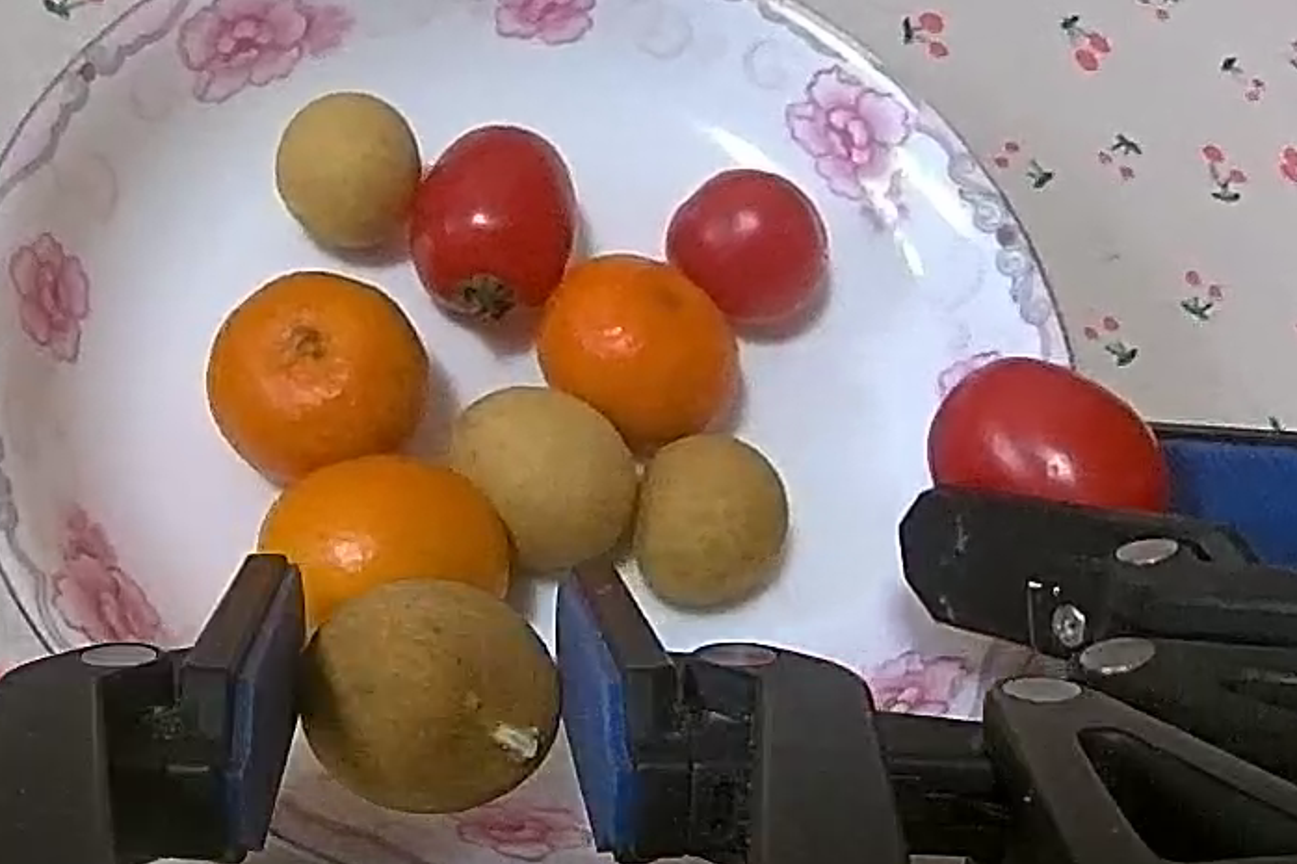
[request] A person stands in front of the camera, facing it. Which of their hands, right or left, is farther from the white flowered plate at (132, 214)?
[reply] left
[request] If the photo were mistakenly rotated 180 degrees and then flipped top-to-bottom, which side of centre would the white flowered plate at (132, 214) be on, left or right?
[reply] right
